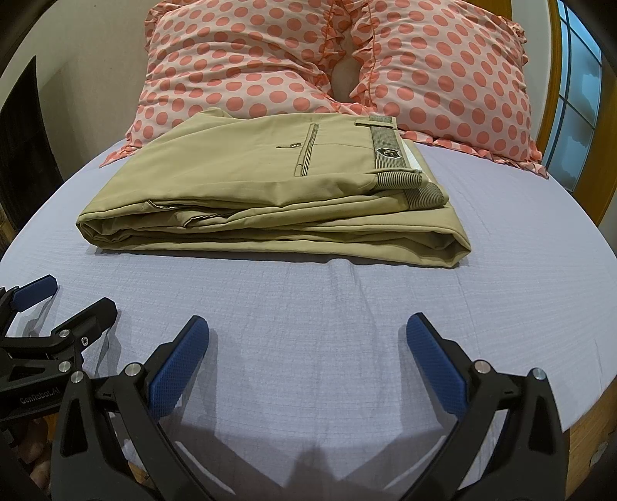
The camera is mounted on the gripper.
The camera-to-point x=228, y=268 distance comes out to 14.7 cm.
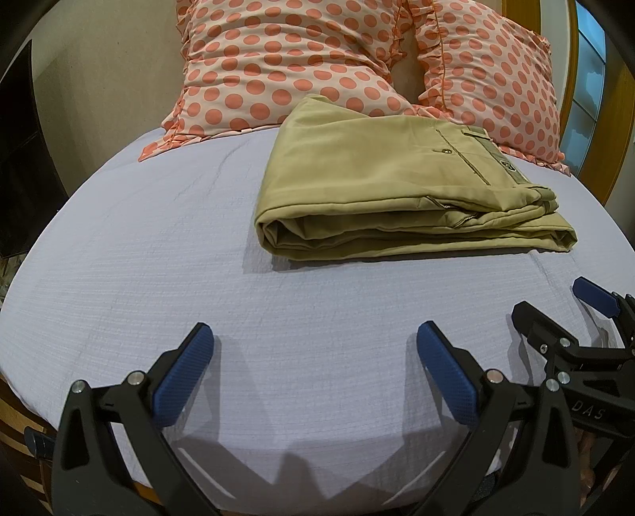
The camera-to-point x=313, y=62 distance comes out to 30.9 cm.
